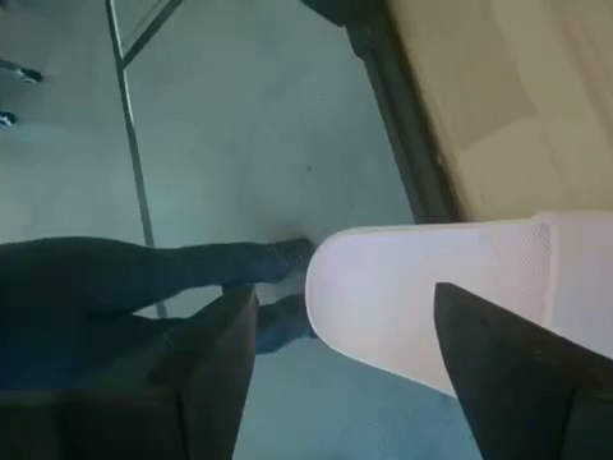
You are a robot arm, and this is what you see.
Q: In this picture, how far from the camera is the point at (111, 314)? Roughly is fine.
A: 82cm
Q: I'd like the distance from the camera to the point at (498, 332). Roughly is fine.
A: 7cm
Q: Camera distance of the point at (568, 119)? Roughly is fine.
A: 19cm
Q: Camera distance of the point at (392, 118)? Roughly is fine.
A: 25cm
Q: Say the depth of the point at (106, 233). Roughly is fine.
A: 225cm
